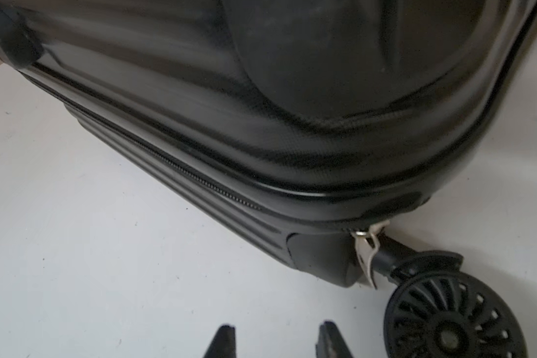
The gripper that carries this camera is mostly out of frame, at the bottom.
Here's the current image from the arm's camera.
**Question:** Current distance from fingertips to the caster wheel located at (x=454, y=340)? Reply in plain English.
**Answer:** Around 10.4 cm to the caster wheel located at (x=454, y=340).

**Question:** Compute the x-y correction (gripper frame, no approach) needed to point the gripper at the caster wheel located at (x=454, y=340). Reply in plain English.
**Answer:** The in-plane displacement from the gripper axis to the caster wheel located at (x=454, y=340) amounts to 8.5 cm right and 4.7 cm down.

